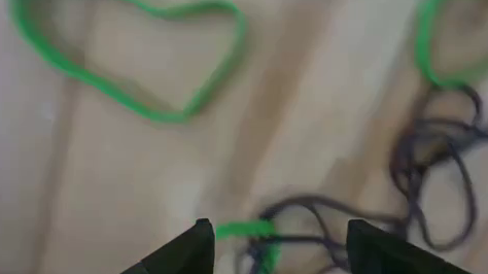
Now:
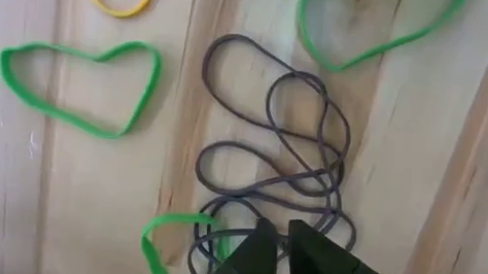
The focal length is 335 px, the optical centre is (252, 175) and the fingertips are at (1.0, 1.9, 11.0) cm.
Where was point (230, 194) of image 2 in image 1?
[293, 197]
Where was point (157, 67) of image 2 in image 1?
[242, 37]
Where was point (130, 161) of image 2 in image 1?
[180, 150]
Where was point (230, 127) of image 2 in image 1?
[312, 121]
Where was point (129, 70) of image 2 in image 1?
[204, 34]
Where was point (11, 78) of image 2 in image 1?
[25, 20]
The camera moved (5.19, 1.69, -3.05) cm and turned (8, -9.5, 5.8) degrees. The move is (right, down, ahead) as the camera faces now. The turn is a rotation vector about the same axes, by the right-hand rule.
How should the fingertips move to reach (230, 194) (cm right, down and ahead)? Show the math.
In image 1: (293, 197)
Lens distortion: small
Corrected for the turn = (293, 197) rotated by (-8, 9.5, -5.8) degrees = (357, 239)
Shift in x = 357 - 230 = 127 px
Pixels from centre = 357 - 252 = 105 px
Depth = (focal length × move right - pixels from centre × move ahead) / shift = (335 × 5.19 - 105 × (-3.05)) / 127 = (1738.65 - (-320.25)) / 127 = 2058.9 / 127 = 16.2 cm
Right of the camera = (x - centre x) × depth / focal length = (230 - 252) × 16.2 / 335 = -1.1 cm
Down from the camera = (y - centre y) × depth / focal length = (194 - 175) × 16.2 / 335 = 0.9 cm
Offset = (right, down, depth) - fingertips = (-1.1, 0.9, 16.2) - (1.0, 1.9, 11.0) = (-2.1, -1.0, 5.2) cm
Would closing now pinch that exact spot? no
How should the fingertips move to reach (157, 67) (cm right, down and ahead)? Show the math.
In image 1: (242, 37)
Lens distortion: small
Corrected for the turn = (242, 37) rotated by (-8, 9.5, -5.8) degrees = (286, 87)
Shift in x = 286 - 157 = 129 px
Pixels from centre = 286 - 252 = 34 px
Depth = (focal length × move right - pixels from centre × move ahead) / shift = (335 × 5.19 - 34 × (-3.05)) / 129 = (1738.65 - (-103.7)) / 129 = 1842.35 / 129 = 14.3 cm
Right of the camera = (x - centre x) × depth / focal length = (157 - 252) × 14.3 / 335 = -4.1 cm
Down from the camera = (y - centre y) × depth / focal length = (67 - 175) × 14.3 / 335 = -4.6 cm
Offset = (right, down, depth) - fingertips = (-4.1, -4.6, 14.3) - (1.0, 1.9, 11.0) = (-5.1, -6.5, 3.3) cm
Would closing now pinch that exact spot? no
